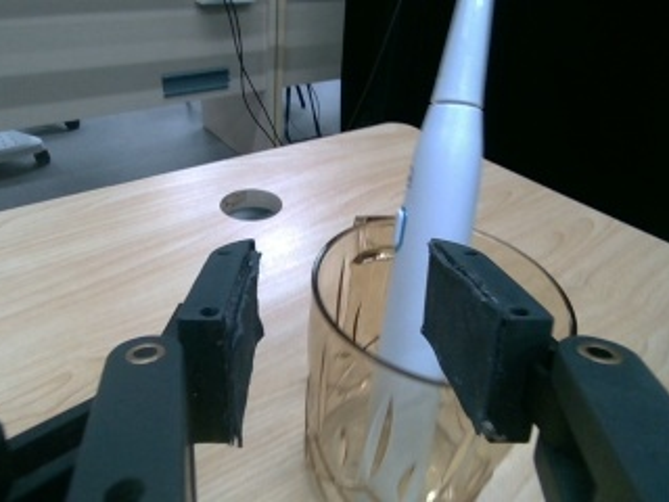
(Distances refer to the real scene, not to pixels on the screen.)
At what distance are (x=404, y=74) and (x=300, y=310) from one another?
109.2cm

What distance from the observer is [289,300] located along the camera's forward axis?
0.275 m

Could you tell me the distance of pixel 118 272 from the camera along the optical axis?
0.278 m

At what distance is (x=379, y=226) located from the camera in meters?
0.171

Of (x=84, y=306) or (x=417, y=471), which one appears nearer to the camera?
(x=417, y=471)

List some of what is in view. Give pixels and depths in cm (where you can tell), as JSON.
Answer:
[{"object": "white electric toothbrush", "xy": [442, 176], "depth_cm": 15.1}, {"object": "amber glass mug", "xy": [396, 419]}, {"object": "wooden counter", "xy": [42, 304], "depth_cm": 24.9}]

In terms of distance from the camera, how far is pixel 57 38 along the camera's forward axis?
100.4 cm

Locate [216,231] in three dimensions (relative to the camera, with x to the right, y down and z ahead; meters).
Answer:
(-0.087, -0.014, 0.326)

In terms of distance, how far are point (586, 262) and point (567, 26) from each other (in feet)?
2.865

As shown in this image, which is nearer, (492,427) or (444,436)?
(492,427)

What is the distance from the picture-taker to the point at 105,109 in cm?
115.7

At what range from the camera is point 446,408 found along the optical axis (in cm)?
10.7

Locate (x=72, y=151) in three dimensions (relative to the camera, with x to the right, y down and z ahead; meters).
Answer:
(-0.951, -0.360, 1.563)

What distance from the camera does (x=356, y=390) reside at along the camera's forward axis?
0.125 m

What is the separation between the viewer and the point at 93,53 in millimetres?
1066

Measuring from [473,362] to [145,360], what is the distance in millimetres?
54

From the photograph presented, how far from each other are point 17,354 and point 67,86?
3.579 feet

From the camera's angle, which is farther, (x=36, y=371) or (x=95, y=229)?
(x=95, y=229)
